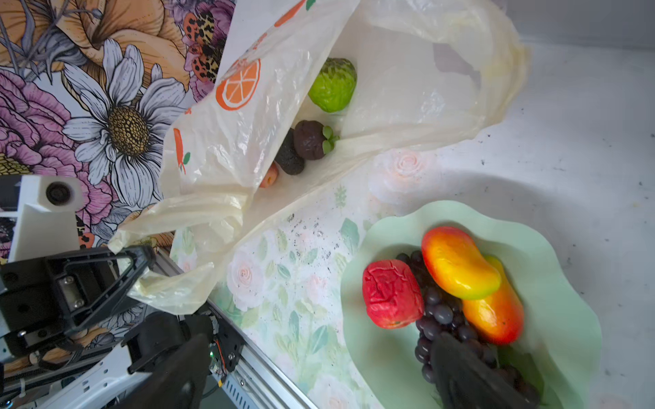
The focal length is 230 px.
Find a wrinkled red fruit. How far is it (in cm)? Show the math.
Position in the image: (390, 286)
Endpoints: (364, 299), (419, 288)
Apparent span = √((419 − 364)² + (299 − 288)²) = 56 px
Physical span ≈ 6.0 cm
Distance from the camera = focal length × physical span ÷ apparent span = 230 × 6.0 ÷ 56 = 24.6 cm
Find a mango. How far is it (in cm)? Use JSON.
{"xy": [496, 316], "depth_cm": 22.2}
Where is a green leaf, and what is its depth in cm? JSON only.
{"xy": [319, 337], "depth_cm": 37.5}
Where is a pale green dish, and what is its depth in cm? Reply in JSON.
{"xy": [556, 352], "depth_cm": 19.9}
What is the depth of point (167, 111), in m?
0.581
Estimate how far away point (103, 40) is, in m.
0.460
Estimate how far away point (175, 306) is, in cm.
23.1
